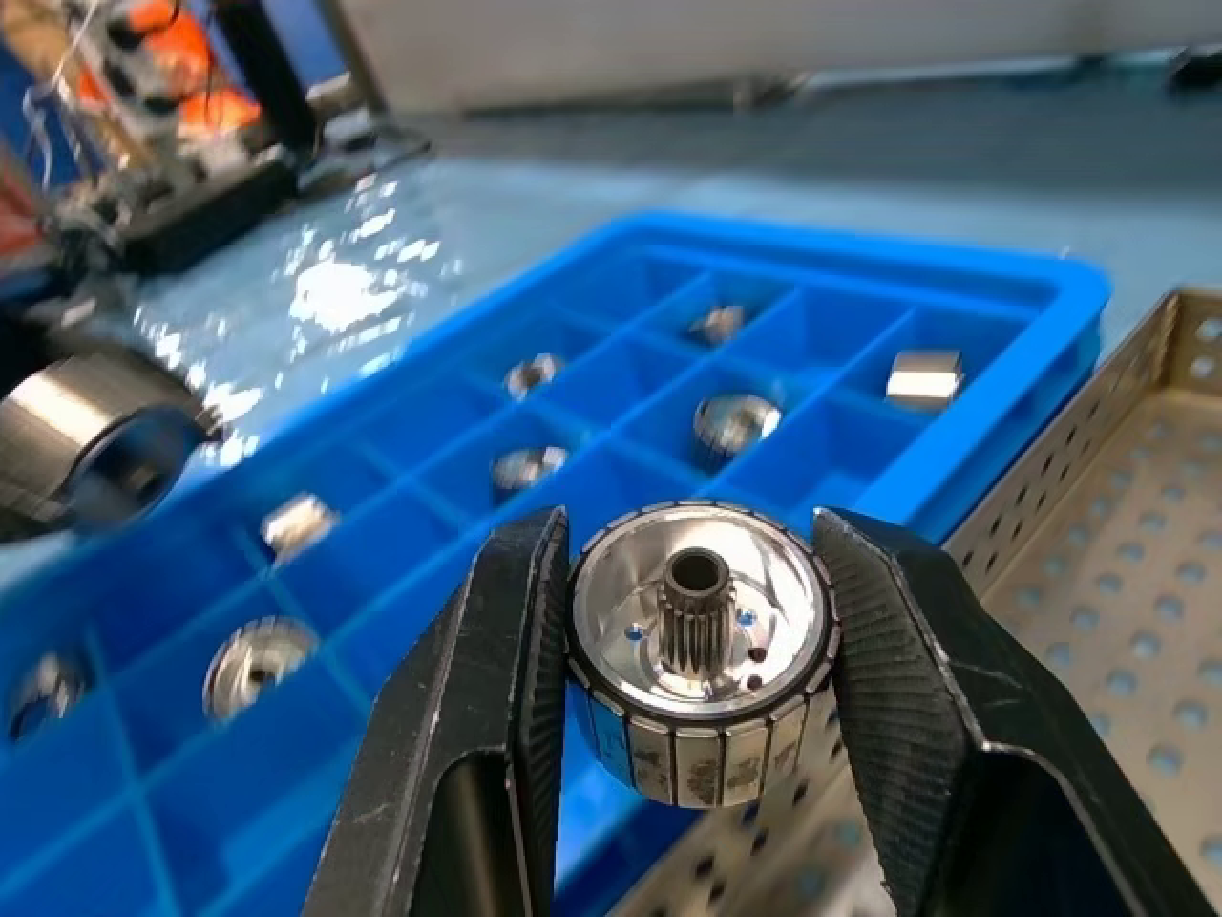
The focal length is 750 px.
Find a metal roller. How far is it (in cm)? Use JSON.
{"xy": [701, 621], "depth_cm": 8.0}
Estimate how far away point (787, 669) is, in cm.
8.2
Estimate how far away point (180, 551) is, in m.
0.264
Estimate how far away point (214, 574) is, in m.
0.270
